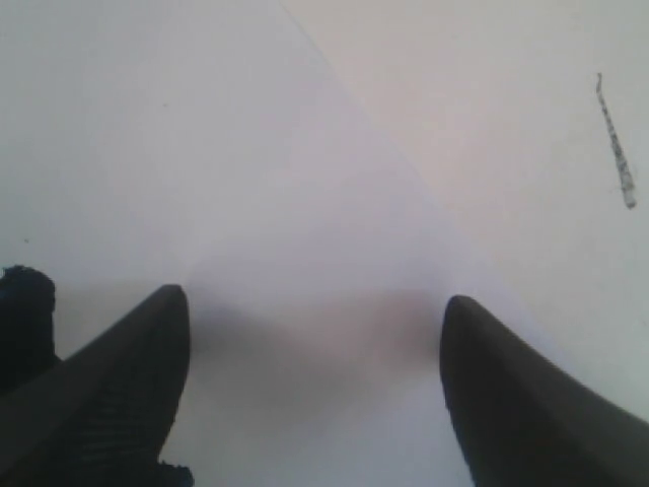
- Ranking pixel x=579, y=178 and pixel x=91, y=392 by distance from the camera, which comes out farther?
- Pixel x=579, y=178.
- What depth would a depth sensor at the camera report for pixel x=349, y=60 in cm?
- Approx. 12.7 centimeters.
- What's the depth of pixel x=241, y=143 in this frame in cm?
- Approx. 12.6 centimeters.
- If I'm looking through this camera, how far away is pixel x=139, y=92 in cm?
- Approx. 12.5 centimeters.
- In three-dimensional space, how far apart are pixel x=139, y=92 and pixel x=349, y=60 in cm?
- Approx. 5.3 centimeters.
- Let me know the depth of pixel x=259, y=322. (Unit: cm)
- Approx. 12.7 centimeters.
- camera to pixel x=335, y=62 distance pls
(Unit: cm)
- Approx. 12.7 centimeters.
